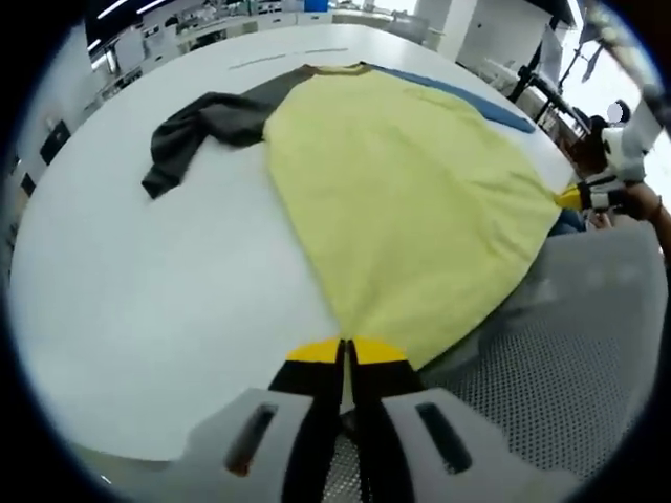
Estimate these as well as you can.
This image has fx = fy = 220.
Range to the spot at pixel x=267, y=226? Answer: 156 mm
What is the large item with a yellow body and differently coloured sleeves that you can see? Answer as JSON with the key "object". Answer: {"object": "shirt"}
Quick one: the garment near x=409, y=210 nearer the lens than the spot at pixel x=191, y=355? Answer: no
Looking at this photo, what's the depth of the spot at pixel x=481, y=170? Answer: 216 mm
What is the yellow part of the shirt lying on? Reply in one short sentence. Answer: It is lying mostly on the white table.
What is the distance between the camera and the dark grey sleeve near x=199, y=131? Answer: 184 mm
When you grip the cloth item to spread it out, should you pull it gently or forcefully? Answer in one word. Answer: Gently
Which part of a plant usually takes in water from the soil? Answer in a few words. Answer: The roots
